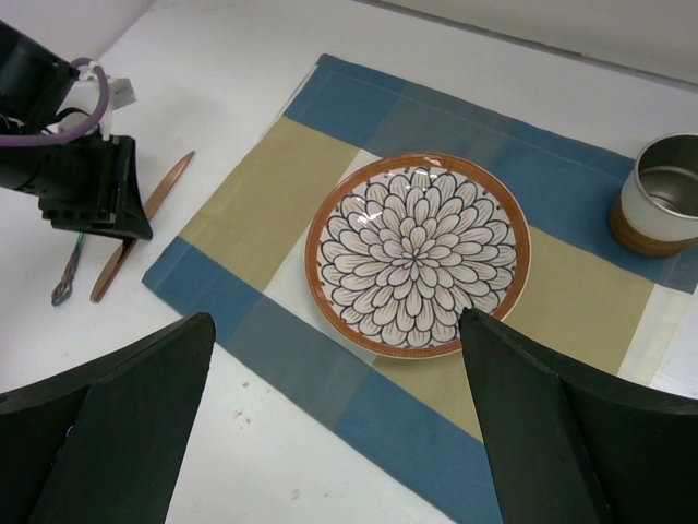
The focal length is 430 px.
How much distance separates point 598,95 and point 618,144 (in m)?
0.07

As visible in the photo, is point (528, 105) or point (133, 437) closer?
point (133, 437)

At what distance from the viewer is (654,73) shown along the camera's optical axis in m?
0.46

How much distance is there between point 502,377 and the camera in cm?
11.0

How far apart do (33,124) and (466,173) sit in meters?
0.38

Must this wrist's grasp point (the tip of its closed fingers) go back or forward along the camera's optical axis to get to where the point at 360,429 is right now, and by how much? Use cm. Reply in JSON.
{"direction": "forward", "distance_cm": 22.2}

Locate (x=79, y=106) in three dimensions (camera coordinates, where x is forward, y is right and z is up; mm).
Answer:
(378, -241, 141)

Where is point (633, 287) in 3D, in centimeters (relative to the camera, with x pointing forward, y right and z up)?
(37.0, 24.5, -2.0)

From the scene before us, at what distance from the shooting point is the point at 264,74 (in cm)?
57.1

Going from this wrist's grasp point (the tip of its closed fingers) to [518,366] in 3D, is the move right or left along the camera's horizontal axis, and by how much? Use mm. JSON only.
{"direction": "right", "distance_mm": 44}

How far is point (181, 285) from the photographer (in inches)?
18.39

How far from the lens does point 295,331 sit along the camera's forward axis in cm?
41.9

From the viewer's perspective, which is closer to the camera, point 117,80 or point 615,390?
point 615,390

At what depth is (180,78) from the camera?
0.61m

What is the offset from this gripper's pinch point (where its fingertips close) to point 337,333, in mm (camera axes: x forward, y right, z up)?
(258, -7, -45)

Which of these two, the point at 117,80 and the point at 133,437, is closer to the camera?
the point at 133,437

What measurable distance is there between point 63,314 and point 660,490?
22.48 inches

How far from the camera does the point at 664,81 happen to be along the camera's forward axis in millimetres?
448

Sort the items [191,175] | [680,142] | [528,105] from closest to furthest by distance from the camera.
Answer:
[680,142], [528,105], [191,175]

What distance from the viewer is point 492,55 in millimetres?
506

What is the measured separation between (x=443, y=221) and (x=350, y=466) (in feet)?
0.79

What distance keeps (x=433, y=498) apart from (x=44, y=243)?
53.8 cm

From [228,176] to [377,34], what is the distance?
0.887ft

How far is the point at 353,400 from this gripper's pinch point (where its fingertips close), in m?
0.25

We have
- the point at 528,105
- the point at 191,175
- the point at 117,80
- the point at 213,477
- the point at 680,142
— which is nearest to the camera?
the point at 680,142

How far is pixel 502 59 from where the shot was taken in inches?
19.70

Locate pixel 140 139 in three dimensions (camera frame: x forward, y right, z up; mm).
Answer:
(575, -283, 169)
